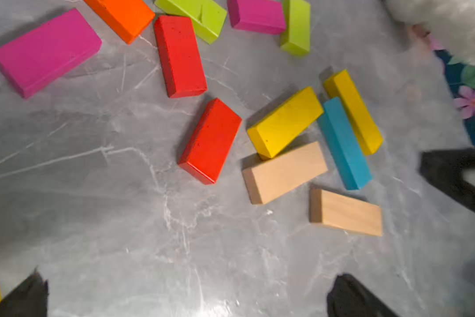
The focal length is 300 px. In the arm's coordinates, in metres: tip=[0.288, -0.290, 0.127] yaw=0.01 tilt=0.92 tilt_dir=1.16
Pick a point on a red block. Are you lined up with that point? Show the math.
Red block: at (202, 159)
Where the gripper would land if it went straight down: (112, 263)
Offset right in the picture ≈ 0.057 m
Offset up in the picture ≈ 0.064 m
Picture right, in the arm's axes = (cos(yaw), sin(yaw)) = (cos(0.01), sin(0.01)) = (1.000, 0.010)
Picture up, in the arm's axes = (-sin(yaw), cos(yaw)) = (-0.010, 1.000)
Move = offset right × picture right + offset up × picture up = 0.057 × (1.000, 0.010) + 0.064 × (-0.010, 1.000) = (0.056, 0.065) m
New position = tip + move = (0.288, -0.290) + (0.056, 0.065) = (0.344, -0.225) m
Distance to move = √(0.056² + 0.065²) = 0.086 m
Lined up (within 0.02 m)? 0.086 ≥ 0.02, so no
